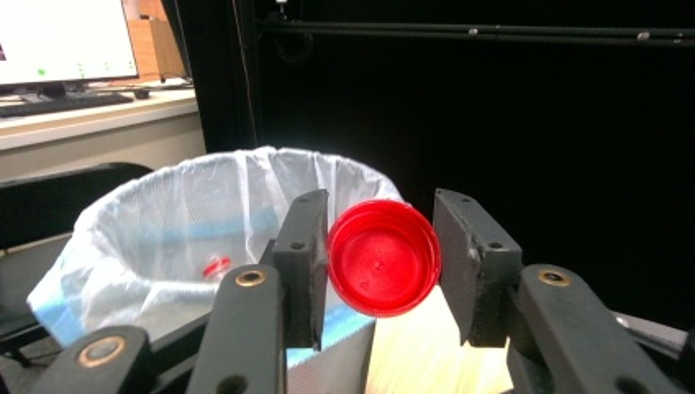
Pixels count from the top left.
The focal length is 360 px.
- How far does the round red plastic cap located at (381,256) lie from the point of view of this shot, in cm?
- approximately 9.7 cm
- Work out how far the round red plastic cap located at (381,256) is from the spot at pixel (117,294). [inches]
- approximately 6.5 in
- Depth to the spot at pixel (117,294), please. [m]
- approximately 0.188 m
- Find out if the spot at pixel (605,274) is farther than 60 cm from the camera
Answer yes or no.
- yes
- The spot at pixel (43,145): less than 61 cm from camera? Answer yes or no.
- no
